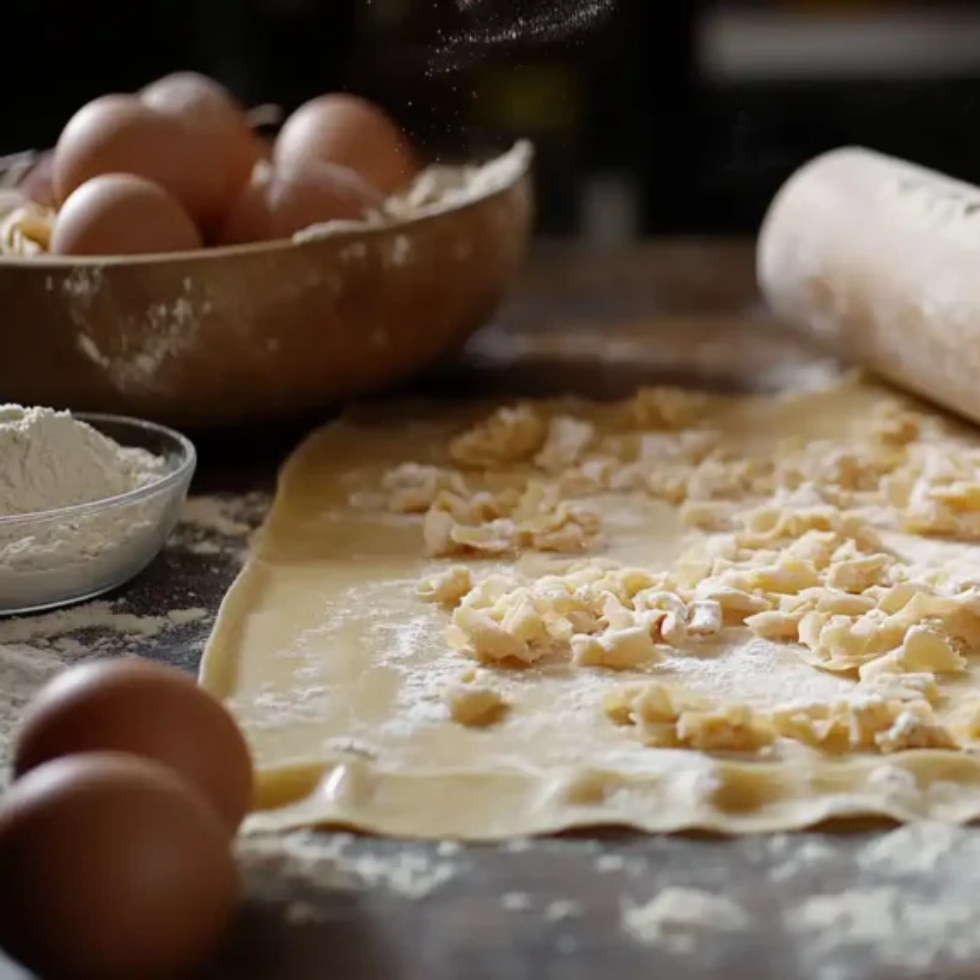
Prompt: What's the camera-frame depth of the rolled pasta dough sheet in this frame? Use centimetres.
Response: About 63.2 centimetres

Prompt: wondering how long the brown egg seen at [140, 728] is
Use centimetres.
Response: About 5.1 centimetres

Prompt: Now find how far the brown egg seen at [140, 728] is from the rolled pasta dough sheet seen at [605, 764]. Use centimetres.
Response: About 11.3 centimetres

